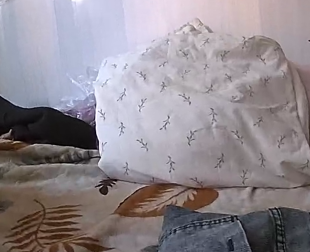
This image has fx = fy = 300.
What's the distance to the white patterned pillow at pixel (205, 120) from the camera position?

About 46.2 centimetres.

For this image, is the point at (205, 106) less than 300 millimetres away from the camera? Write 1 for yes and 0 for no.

0

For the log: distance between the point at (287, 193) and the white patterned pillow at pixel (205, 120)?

approx 17.7 centimetres

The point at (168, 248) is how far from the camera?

22.4 centimetres, roughly.

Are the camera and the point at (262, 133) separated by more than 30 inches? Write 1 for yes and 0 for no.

0

